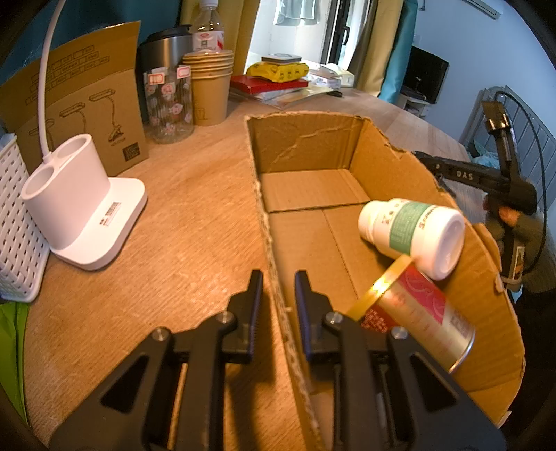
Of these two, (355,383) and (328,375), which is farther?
(328,375)

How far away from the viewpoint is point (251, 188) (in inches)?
7.92

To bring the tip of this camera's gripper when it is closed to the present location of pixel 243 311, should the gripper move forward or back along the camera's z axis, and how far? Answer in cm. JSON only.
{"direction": "back", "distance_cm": 4.5}

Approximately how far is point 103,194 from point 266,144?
16.9 centimetres

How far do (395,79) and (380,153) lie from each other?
3.499ft

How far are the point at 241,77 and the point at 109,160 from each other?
13.25 inches

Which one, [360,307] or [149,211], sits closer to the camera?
[360,307]

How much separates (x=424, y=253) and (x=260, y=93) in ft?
1.32

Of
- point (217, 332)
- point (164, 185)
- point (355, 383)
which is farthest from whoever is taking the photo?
point (164, 185)

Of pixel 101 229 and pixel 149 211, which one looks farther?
pixel 149 211

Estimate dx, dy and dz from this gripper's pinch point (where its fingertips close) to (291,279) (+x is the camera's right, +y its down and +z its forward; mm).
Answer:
(11, 3, 11)

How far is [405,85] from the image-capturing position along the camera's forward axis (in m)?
1.25

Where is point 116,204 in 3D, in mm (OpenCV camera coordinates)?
(-145, -17, 153)

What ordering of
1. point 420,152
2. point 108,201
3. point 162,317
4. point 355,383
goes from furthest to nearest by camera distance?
point 420,152
point 108,201
point 162,317
point 355,383

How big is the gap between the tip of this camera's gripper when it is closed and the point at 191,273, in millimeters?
59

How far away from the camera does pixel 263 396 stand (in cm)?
9.1

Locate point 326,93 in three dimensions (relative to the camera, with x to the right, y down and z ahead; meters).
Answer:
(0.131, -0.339, 0.470)

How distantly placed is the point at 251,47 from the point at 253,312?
2.62 meters

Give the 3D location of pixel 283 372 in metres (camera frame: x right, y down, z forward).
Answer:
(0.004, 0.087, 0.102)

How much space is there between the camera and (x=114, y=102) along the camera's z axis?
0.15 meters

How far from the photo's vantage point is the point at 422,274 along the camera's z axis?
9.1cm

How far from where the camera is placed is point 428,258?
0.294ft

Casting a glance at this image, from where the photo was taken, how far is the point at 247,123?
0.508 ft

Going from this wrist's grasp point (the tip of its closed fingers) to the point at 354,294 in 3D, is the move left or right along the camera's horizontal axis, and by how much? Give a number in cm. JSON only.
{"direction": "right", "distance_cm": 5.5}

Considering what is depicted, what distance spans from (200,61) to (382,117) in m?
0.41

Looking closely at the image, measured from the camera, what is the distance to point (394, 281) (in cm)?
8.3

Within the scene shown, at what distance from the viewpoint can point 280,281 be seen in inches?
5.49
